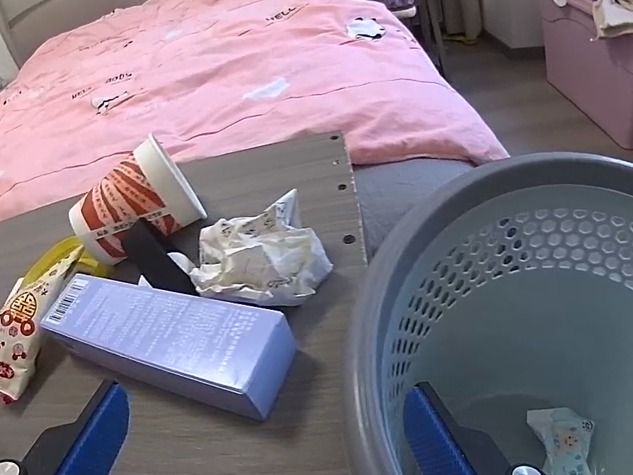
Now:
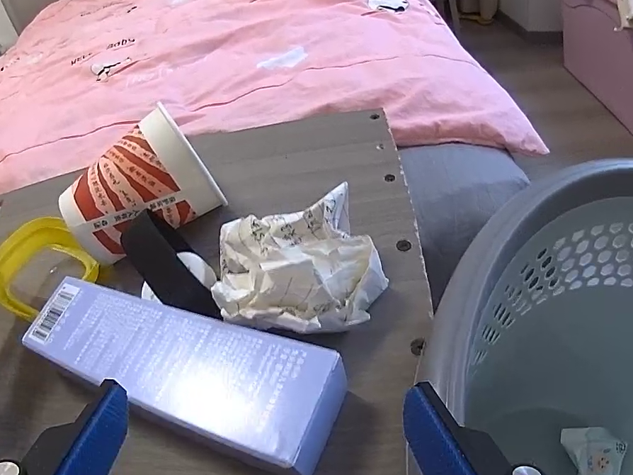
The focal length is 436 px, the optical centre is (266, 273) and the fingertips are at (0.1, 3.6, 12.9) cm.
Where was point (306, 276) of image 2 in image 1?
[259, 257]
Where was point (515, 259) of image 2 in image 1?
[437, 241]
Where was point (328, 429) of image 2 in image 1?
[281, 378]
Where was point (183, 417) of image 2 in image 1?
[164, 367]
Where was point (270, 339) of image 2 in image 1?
[232, 306]
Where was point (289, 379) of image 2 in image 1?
[244, 332]
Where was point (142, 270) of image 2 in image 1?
[140, 266]
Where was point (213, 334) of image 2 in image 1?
[190, 306]
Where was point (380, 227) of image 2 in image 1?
[330, 226]
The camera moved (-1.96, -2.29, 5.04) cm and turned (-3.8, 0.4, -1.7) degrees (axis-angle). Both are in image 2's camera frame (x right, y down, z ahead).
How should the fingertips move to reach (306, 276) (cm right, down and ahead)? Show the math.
In image 1: (259, 257)
Lens distortion: small
Without the rotation = (259, 257) rotated by (3.8, -0.4, 1.7) degrees = (257, 228)
Shift in x = 257 - 306 = -49 px
Pixels from centre = 257 - 266 = -9 px
Depth = (focal length × move right - pixels from centre × move ahead) / shift = (436 × (-1.96) - (-9) × 5.04) / (-49) = (-854.56 - (-45.36)) / (-49) = -809.2 / (-49) = 16.5 cm
Right of the camera = (x - centre x) × depth / focal length = (306 - 266) × 16.5 / 436 = 1.5 cm
Down from the camera = (y - centre y) × depth / focal length = (276 - 273) × 16.5 / 436 = 0.1 cm
Offset = (right, down, depth) - fingertips = (1.5, 0.1, 16.5) - (0.1, 3.6, 12.9) = (1.4, -3.5, 3.6) cm
Would the fingertips close on that exact spot? no
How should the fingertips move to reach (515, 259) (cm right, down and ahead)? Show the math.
In image 1: (437, 241)
Lens distortion: too large to triangulate
Depth ≈ 16.9 cm
Right of the camera ≈ 10.9 cm
Down from the camera ≈ -0.6 cm
Offset = (right, down, depth) - fingertips = (10.9, -0.6, 16.9) - (0.1, 3.6, 12.9) = (10.8, -4.2, 4.0) cm
Would the fingertips close on that exact spot? no
